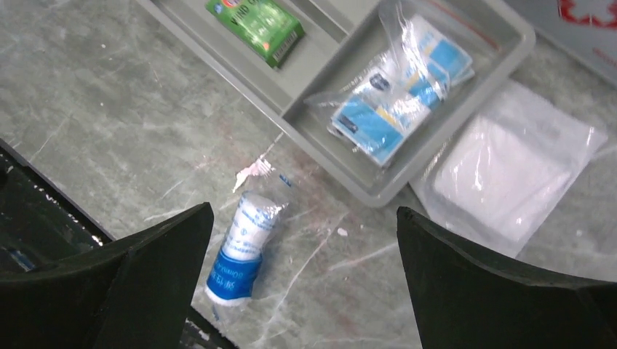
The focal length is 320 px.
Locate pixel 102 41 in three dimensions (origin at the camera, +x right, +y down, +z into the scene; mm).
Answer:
(-163, -102, 242)

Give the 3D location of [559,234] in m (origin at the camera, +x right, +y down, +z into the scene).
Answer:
(0.179, 0.045, 0.229)

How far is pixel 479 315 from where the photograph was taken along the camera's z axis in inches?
2.92

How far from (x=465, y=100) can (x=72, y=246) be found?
324 mm

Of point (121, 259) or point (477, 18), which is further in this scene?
point (477, 18)

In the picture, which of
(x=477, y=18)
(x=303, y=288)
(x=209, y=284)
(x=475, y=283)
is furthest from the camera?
(x=303, y=288)

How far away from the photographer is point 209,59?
0.670ft

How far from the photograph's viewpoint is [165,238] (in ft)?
0.344

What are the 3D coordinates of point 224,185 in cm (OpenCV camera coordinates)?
(-7.0, 1.0, 24.7)

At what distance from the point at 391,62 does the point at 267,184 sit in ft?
0.410

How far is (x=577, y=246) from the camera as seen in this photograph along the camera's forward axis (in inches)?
9.00

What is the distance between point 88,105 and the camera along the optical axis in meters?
0.249

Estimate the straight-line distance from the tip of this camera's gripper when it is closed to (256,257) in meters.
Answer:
0.094

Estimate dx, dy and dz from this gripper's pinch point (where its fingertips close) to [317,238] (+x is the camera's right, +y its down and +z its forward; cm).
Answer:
(0.8, 3.2, 9.6)

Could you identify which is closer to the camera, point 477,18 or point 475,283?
point 475,283

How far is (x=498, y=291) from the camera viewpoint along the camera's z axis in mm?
66

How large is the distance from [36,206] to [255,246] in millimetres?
199

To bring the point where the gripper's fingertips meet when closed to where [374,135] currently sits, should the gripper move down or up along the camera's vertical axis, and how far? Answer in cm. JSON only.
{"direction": "up", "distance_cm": 4.5}

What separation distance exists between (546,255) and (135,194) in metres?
0.321

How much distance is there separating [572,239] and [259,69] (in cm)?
26.2

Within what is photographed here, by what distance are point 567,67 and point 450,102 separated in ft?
0.277

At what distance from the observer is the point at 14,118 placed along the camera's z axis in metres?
0.256

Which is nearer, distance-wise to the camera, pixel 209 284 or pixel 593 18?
pixel 593 18

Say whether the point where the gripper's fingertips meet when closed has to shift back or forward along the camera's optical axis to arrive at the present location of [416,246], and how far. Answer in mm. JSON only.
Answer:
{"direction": "back", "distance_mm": 30}

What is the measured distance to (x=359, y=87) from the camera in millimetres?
217

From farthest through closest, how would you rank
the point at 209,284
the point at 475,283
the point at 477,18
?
the point at 209,284, the point at 477,18, the point at 475,283

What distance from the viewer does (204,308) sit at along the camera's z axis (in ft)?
0.859
